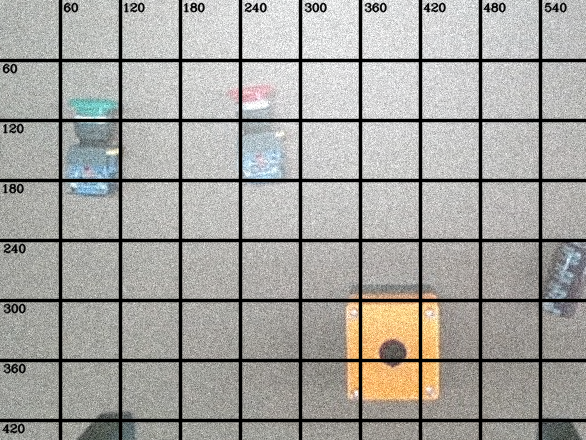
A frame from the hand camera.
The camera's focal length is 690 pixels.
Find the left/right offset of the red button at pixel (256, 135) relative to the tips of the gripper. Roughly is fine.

Left 9 cm.

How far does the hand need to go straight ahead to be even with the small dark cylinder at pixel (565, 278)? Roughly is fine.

Roughly 40 cm.

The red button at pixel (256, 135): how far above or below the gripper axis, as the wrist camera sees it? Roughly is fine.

Up 6 cm.

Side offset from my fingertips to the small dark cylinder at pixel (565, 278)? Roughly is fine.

Right 16 cm.

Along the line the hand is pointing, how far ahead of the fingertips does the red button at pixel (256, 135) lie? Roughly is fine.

Roughly 39 cm.

